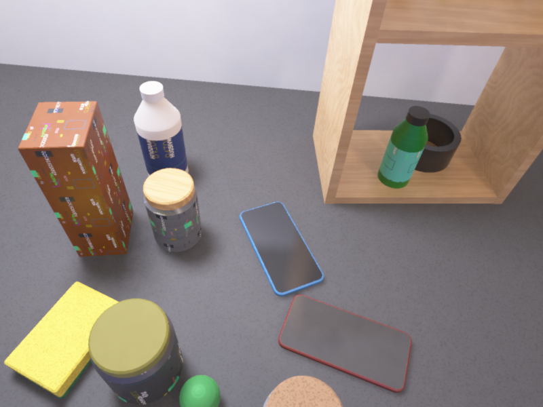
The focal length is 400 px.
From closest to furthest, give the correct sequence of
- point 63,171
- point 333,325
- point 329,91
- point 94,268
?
point 63,171 → point 333,325 → point 94,268 → point 329,91

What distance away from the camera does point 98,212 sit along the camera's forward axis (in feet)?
1.599

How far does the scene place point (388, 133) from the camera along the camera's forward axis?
73.8 centimetres

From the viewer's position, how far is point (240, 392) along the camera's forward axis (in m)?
0.451

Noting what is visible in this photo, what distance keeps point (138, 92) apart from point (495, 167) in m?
0.666

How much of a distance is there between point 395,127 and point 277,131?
0.229m

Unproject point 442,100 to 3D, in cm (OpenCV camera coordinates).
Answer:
(35.3, -21.2, 83.3)

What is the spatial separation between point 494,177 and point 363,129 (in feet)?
0.785

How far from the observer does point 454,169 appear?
0.685 metres

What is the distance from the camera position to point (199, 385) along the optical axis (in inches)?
16.30

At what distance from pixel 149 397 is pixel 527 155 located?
1.918 feet

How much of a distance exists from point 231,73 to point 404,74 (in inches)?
13.58

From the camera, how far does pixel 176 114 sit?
0.577m

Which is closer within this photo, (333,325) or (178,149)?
(333,325)

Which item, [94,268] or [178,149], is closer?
[94,268]

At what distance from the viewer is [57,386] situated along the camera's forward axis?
0.421 meters

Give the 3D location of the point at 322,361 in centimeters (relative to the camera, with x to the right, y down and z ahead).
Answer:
(6.0, 18.5, 47.1)

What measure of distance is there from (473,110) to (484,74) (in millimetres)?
124

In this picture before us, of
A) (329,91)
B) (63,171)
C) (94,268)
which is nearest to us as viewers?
(63,171)

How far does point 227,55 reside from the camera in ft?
2.601

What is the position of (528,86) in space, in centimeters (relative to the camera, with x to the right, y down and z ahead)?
(36.7, -16.7, 57.6)

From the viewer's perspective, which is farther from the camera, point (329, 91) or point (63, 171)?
point (329, 91)

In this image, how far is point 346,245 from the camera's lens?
58.8 centimetres
